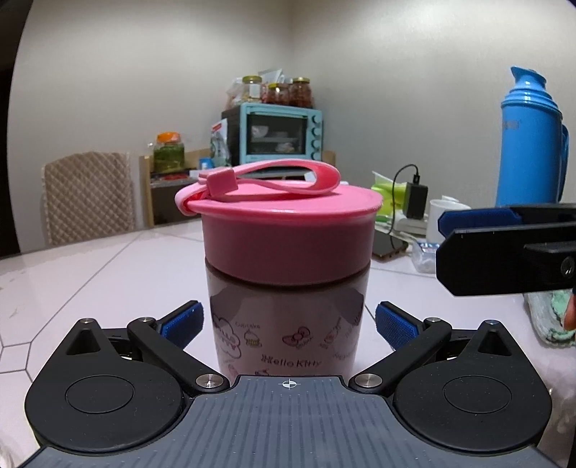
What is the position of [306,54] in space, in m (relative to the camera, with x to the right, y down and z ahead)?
(0.093, -1.034, 1.265)

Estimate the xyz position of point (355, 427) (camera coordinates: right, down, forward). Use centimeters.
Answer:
(1.4, 4.0, 4.6)

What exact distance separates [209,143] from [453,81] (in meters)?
1.137

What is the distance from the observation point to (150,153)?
3.566 feet

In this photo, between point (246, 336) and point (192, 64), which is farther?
point (192, 64)

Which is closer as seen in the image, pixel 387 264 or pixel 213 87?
pixel 387 264

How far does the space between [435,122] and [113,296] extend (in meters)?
1.056

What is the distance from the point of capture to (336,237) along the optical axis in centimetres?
9.2

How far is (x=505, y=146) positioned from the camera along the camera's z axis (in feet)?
1.033

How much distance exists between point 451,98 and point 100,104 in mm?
1469

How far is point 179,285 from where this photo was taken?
0.314 metres

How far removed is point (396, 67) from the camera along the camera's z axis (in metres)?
0.883

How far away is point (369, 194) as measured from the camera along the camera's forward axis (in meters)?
0.122

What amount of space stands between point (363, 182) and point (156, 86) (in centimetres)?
108.8

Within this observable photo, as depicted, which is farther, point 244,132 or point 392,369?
point 244,132

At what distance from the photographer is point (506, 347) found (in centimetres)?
6.5

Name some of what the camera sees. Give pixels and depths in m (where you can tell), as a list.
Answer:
- cartoon-printed bottle (288, 317): 0.098 m
- white tiled table (108, 263): 0.357 m
- carry strap (274, 180)

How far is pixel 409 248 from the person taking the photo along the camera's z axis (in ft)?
1.440
